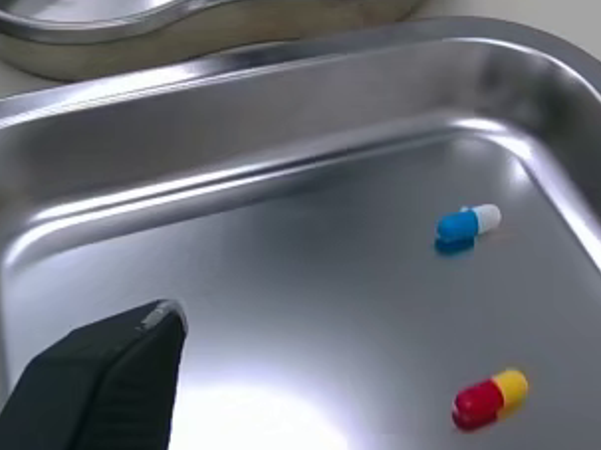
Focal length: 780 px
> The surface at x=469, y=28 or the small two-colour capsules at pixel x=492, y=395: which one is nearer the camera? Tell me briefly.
The small two-colour capsules at pixel x=492, y=395 are closer.
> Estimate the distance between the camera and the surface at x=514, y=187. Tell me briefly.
Looks like 9.3 in.
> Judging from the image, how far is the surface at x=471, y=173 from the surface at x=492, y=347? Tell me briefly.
My estimate is 2.5 in.
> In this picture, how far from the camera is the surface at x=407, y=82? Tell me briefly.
Roughly 9.6 in from the viewpoint.
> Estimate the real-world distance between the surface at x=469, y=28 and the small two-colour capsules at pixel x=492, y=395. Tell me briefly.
approx 4.8 in
